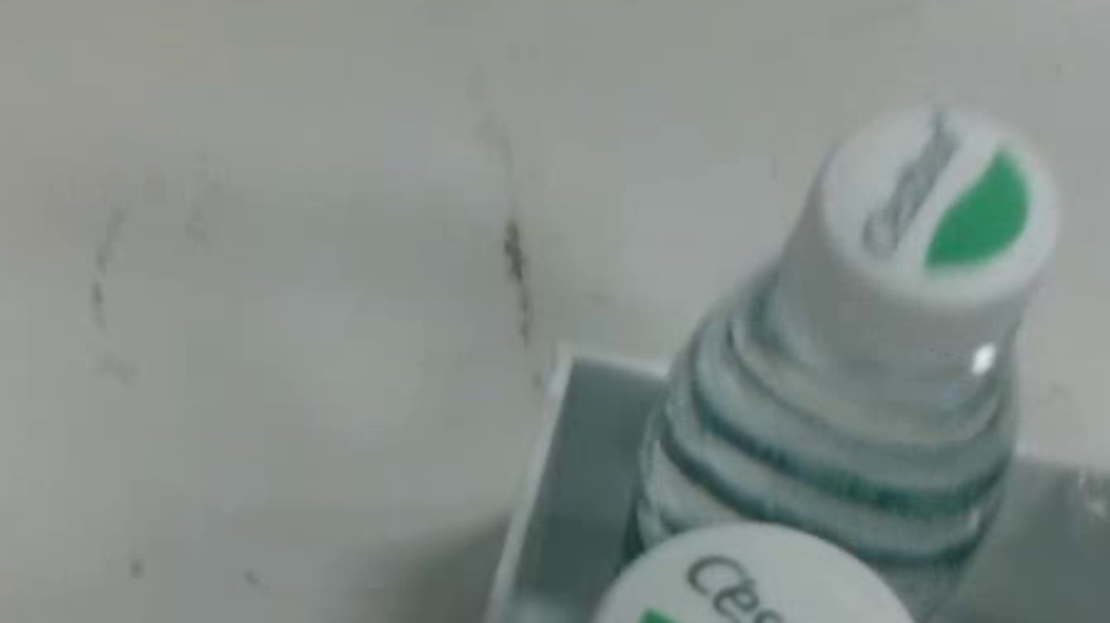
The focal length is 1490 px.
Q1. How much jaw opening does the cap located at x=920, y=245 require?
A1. 0.031 m

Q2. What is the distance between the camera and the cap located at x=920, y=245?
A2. 0.195 m

